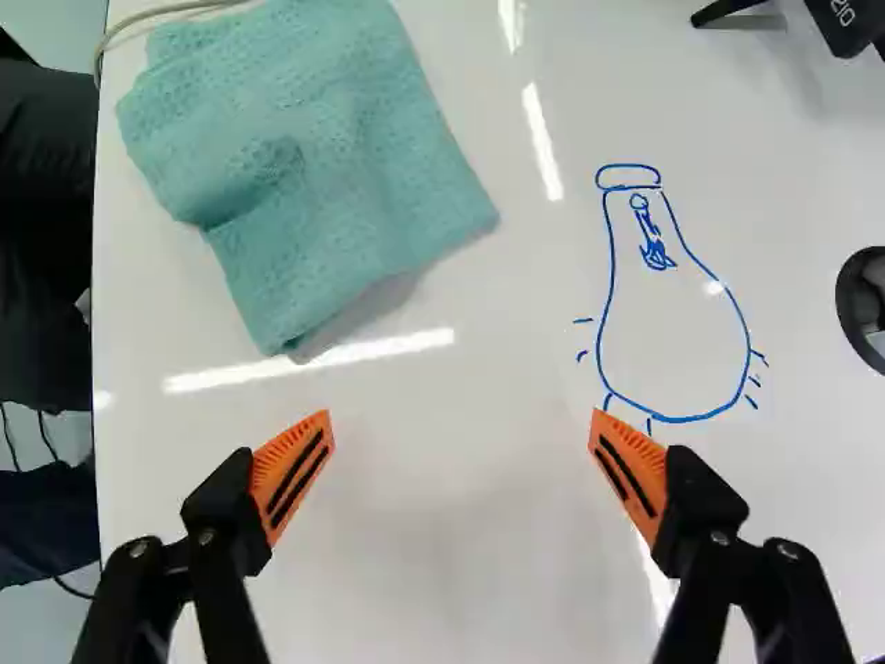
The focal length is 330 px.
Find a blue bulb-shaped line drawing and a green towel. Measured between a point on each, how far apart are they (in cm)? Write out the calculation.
Blue bulb-shaped line drawing: at (678, 358), depth ≈ 19.7 cm
Green towel: at (284, 127), depth ≈ 18.4 cm
Offset in the image plane ≈ 26.4 cm
Depth offset = 19.7 - 18.4 = 1.3 cm
Total distance = sqrt(offset in the image plane^2 + depth offset^2) = sqrt(26.4^2 + 1.3^2) = 26.4 cm
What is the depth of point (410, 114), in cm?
20.9
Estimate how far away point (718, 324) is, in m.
0.20
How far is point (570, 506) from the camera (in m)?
0.18
